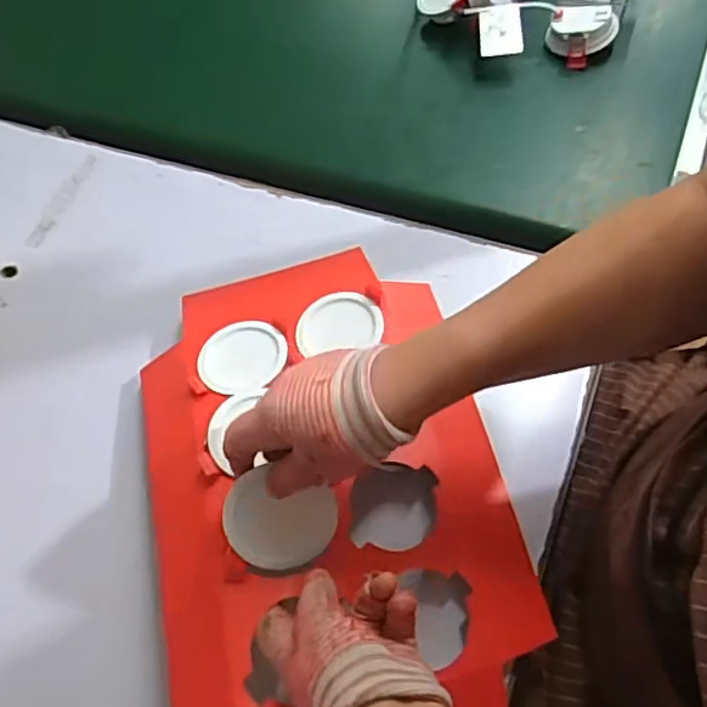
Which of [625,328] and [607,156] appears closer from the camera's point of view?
[625,328]

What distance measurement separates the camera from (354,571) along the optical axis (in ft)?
1.49

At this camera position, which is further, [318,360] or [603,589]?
[603,589]

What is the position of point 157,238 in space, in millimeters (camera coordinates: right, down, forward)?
(-190, -112, 669)

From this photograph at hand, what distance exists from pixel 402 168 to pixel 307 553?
39.4cm

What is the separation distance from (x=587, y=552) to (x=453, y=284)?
0.25m

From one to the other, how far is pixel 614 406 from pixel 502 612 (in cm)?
21.5

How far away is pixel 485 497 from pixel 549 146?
358 millimetres

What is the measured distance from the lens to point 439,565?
1.521 feet

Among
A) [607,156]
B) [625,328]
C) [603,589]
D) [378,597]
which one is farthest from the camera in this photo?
[607,156]

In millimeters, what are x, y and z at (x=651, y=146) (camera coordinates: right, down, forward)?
(286, -199, 642)

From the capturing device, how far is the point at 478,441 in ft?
1.75

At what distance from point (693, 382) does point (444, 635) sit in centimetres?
29.4

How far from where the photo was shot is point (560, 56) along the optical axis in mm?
705

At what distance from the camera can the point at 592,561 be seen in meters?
0.49

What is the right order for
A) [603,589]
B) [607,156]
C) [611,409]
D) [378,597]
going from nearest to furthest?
1. [378,597]
2. [603,589]
3. [611,409]
4. [607,156]

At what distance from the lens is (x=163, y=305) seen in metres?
0.63

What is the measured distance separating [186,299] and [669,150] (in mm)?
471

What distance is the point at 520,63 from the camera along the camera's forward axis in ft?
2.30

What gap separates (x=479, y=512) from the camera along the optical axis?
496 millimetres

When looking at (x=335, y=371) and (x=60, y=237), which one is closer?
(x=335, y=371)

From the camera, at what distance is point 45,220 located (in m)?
0.70

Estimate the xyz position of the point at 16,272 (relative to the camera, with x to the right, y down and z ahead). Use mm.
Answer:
(-329, -79, 678)
